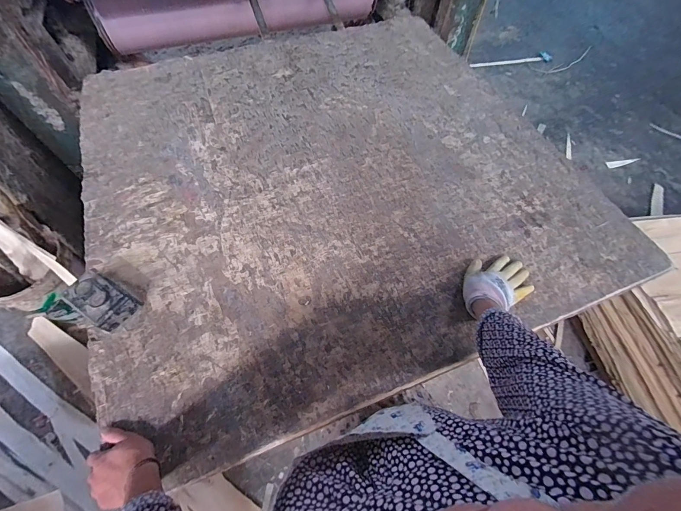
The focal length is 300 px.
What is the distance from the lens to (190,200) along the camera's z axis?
76.0cm

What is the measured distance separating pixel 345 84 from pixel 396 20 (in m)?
0.527

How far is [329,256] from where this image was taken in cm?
70.5

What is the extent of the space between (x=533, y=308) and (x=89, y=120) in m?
1.293

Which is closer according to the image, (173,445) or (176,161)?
(173,445)

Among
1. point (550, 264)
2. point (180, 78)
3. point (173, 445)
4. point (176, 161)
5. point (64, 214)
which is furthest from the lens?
point (64, 214)

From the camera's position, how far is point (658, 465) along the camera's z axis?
0.199 meters

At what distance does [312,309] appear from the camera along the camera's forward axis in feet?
2.102

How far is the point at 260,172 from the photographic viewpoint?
0.816m

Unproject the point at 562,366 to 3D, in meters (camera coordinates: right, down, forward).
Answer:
(0.260, 0.130, 0.364)

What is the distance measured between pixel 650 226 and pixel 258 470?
1985 mm

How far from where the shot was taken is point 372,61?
1115mm

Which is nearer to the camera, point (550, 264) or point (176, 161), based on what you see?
point (550, 264)

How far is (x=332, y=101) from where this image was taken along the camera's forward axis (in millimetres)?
983

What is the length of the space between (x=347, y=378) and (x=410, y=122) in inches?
30.78

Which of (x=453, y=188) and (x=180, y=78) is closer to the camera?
(x=453, y=188)

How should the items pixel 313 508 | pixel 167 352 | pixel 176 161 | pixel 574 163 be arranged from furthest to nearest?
pixel 574 163, pixel 176 161, pixel 167 352, pixel 313 508

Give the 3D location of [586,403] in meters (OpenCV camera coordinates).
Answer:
(0.225, 0.135, 0.285)

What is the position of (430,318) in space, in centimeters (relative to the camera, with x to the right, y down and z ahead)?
(18.9, 13.2, 64.9)

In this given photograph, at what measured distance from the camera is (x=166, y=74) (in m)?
1.005

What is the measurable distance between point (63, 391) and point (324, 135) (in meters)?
1.508

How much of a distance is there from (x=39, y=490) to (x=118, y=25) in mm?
1770

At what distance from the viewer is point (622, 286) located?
72.0 centimetres
